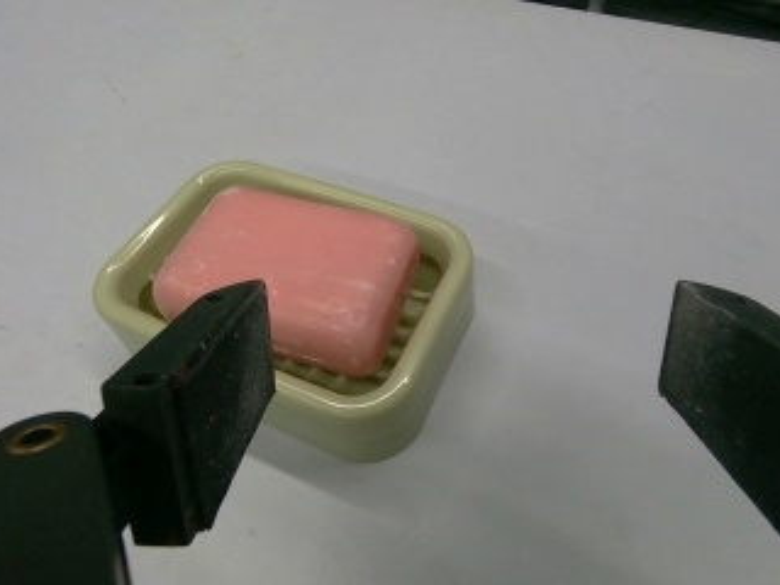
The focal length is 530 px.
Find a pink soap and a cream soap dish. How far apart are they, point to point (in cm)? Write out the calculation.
Pink soap: at (298, 276), depth ≈ 16.6 cm
Cream soap dish: at (444, 276), depth ≈ 18.2 cm
Difference across the image ≈ 4.6 cm
Depth difference = 18.2 - 16.6 = 1.6 cm
Straight-line distance = sqrt(difference across the image^2 + depth difference^2) = sqrt(4.6^2 + 1.6^2) = 4.9 cm
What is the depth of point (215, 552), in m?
0.161
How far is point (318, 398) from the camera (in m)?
0.156
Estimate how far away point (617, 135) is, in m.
0.269
